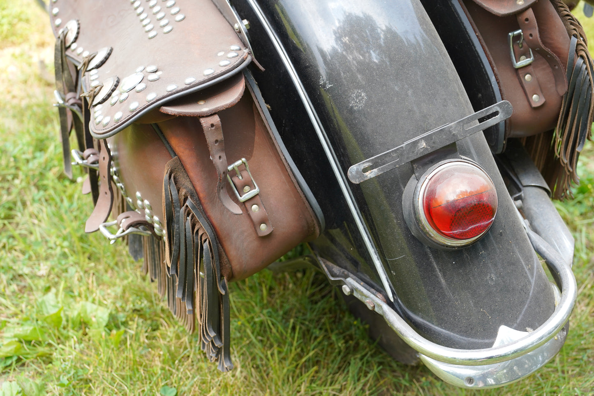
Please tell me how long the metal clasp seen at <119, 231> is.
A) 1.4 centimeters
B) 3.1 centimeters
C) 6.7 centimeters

C

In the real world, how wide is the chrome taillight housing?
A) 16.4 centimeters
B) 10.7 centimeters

B

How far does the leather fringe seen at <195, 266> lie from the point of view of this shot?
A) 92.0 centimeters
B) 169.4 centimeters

A

